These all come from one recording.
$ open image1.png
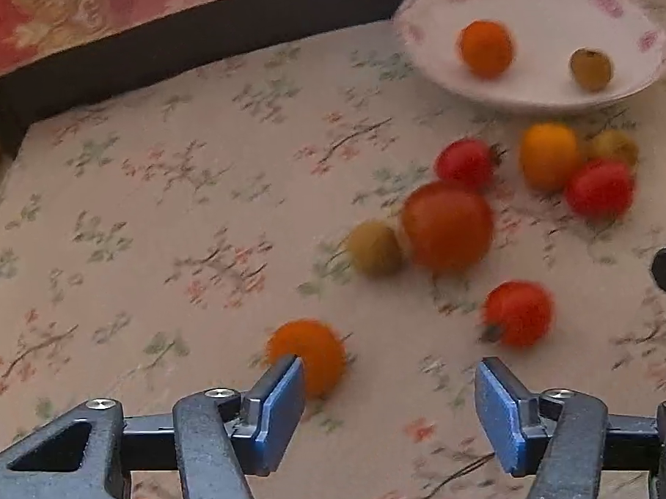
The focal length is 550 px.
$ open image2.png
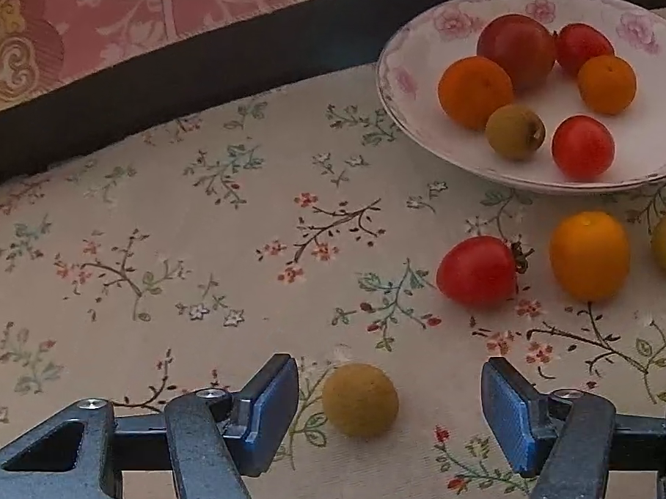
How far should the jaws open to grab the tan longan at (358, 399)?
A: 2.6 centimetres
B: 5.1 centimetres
A
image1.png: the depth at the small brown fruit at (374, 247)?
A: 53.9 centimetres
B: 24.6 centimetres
B
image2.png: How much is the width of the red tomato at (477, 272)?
3.0 centimetres
